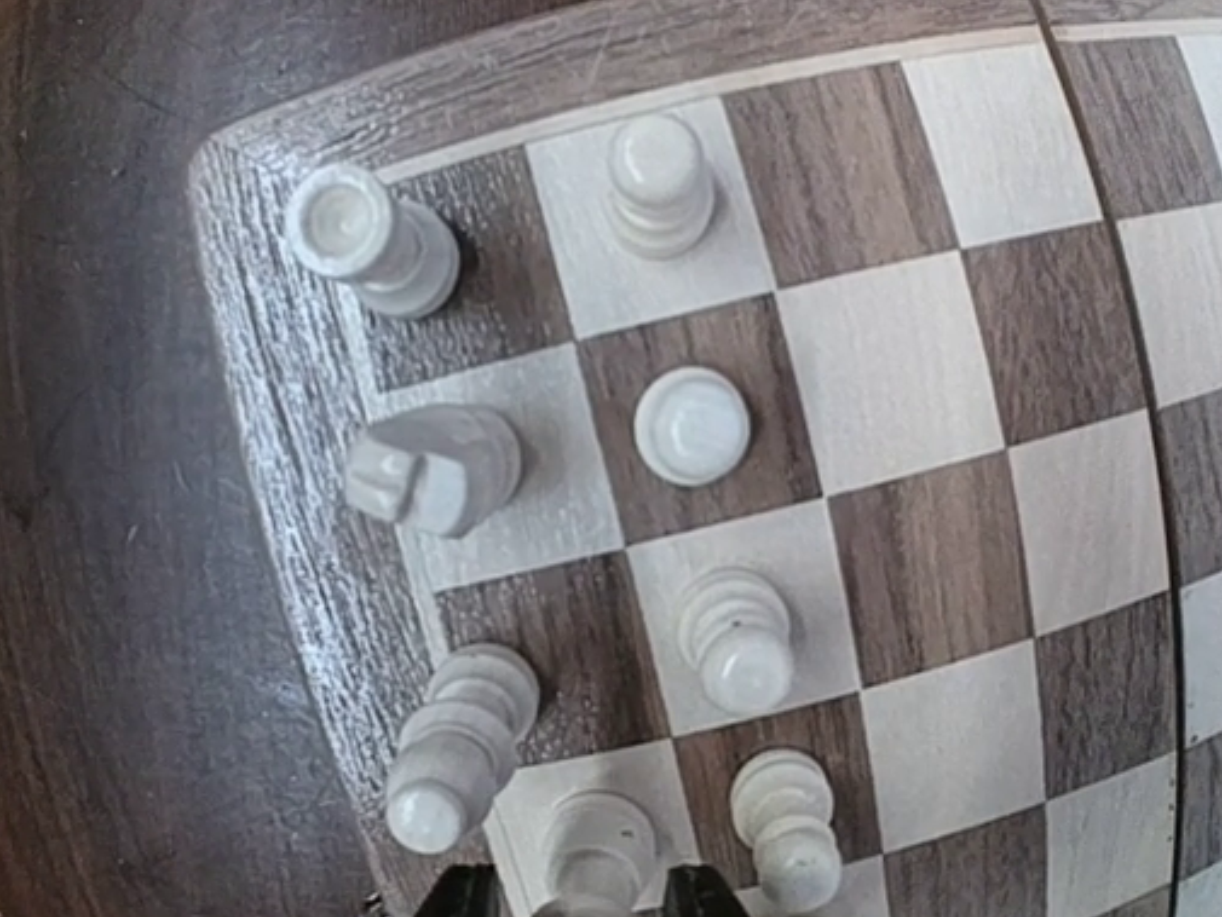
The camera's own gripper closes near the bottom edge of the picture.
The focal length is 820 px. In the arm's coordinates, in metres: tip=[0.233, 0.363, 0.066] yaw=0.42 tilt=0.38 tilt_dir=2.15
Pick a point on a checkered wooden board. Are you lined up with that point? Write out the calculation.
Checkered wooden board: at (906, 286)
Going straight down, the gripper lands at: (580, 907)
Offset right in the picture: about 0.048 m
Offset up in the picture: about 0.079 m
Picture right, in the arm's axes = (cos(yaw), sin(yaw)) = (cos(0.42), sin(0.42)) = (0.913, 0.408)
Picture up, in the arm's axes = (-sin(yaw), cos(yaw)) = (-0.408, 0.913)
Move = offset right * picture right + offset up * picture up = 0.048 * (0.913, 0.408) + 0.079 * (-0.408, 0.913) = (0.012, 0.092) m
Target = tip + move = (0.233, 0.363) + (0.012, 0.092) = (0.245, 0.455) m
Length of the move = sqrt(0.012^2 + 0.092^2) = 0.093 m
Lined up (within 0.02 m)? 0.093 >= 0.02, so no
